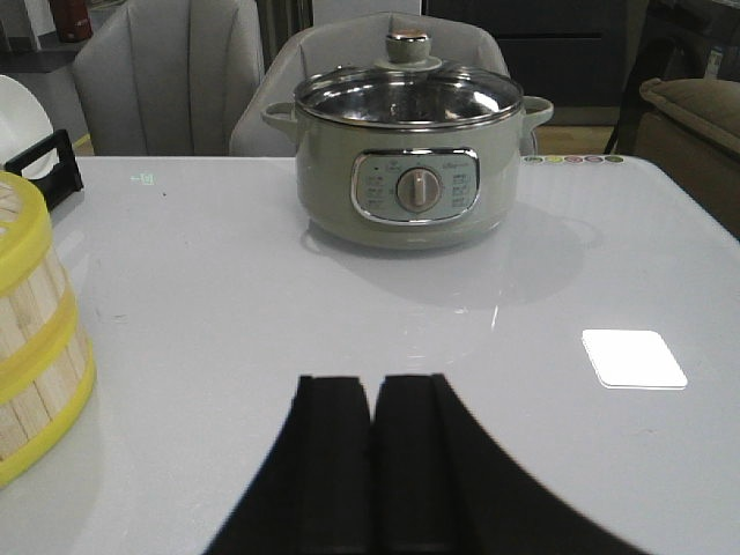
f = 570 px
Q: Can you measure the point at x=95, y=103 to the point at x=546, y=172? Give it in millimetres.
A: About 1111 millimetres, straight-line.
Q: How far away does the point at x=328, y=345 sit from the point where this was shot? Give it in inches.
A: Roughly 18.4 inches from the viewpoint.
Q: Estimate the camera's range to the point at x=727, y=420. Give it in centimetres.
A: Roughly 39.0 centimetres from the viewpoint.
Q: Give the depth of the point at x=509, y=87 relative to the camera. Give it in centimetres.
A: Its depth is about 59.7 centimetres.
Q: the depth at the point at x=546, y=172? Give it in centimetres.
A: Somewhere near 77.4 centimetres.
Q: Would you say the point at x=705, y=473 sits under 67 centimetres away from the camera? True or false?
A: true
